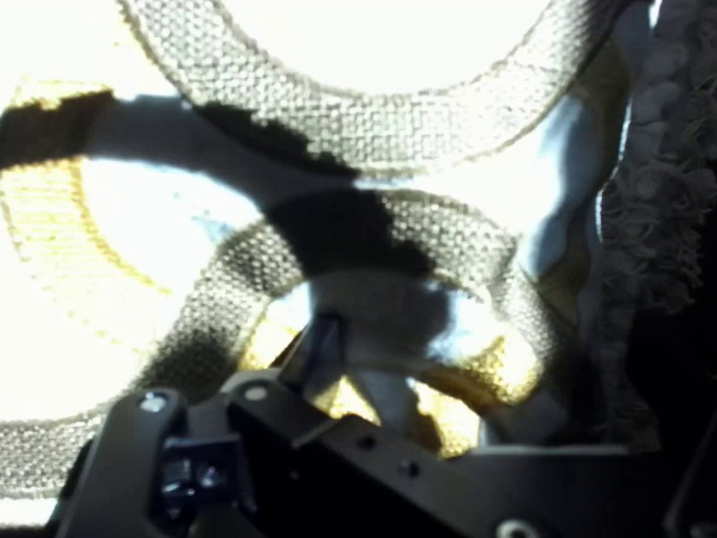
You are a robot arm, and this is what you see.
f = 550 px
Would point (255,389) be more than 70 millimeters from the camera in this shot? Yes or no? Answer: yes
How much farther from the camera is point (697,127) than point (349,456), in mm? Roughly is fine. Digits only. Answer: 174
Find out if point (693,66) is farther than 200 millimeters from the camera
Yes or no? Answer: yes
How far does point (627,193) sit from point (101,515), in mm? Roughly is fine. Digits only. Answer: 250
